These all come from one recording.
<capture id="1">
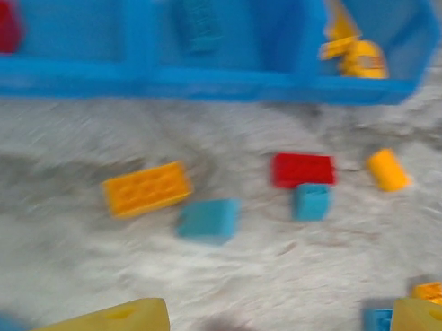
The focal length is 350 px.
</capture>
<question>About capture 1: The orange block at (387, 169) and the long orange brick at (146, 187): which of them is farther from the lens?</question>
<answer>The orange block is further.</answer>
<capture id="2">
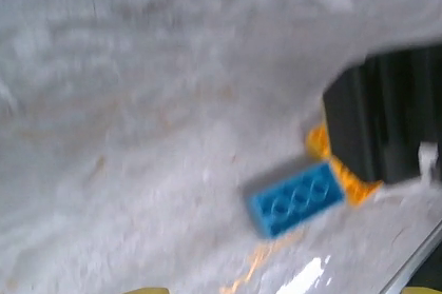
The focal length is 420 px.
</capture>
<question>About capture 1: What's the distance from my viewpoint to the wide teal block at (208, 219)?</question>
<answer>292mm, roughly.</answer>
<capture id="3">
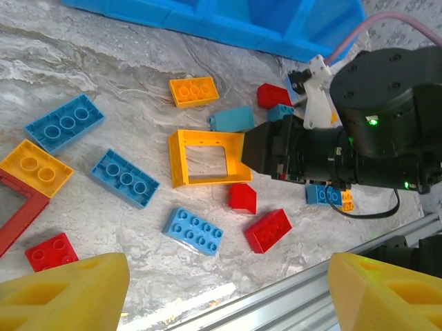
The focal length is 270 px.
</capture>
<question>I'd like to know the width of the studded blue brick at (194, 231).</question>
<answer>Somewhere near 32mm.</answer>
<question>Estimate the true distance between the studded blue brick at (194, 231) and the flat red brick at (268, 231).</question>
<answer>Around 107mm, point to point.</answer>
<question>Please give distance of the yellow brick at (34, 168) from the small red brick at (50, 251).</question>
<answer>I get 74mm.</answer>
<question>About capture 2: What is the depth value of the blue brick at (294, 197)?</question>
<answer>Depth: 284mm.</answer>
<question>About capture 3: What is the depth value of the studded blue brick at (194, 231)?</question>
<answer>The depth is 304mm.</answer>
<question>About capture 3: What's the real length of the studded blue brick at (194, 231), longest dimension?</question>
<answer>About 67mm, I think.</answer>
